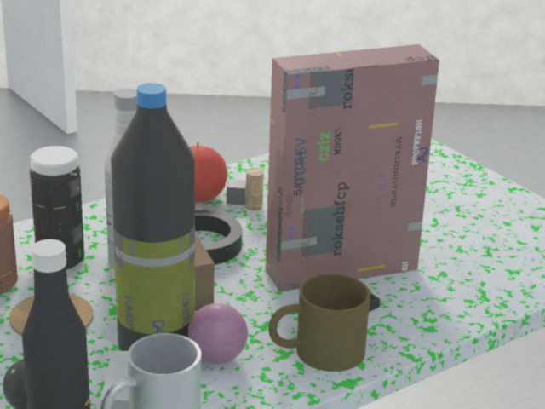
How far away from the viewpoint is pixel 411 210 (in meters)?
1.44

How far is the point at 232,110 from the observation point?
4.29m

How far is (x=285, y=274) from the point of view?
55.85 inches

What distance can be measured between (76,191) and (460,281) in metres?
0.49

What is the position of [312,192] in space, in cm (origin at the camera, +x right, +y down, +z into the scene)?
(4.7, -1.4, 137.6)

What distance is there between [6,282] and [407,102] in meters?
0.53

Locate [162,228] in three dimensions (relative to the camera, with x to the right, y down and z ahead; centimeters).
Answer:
(-11.5, 2.5, 121.0)

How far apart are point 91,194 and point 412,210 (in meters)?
2.35

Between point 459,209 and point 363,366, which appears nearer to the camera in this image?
point 363,366

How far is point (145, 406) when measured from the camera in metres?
1.14

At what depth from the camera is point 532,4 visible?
423.5 centimetres

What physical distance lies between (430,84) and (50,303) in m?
0.54

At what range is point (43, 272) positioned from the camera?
1.04 metres

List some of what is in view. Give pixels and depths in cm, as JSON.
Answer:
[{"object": "jar", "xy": [58, 200], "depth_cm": 140.5}, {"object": "cube", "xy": [236, 192], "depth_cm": 161.6}]

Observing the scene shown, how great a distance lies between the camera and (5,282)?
4.574 ft

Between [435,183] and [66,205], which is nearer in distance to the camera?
[66,205]

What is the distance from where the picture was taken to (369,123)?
1358 mm

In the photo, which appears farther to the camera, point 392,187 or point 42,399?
point 392,187
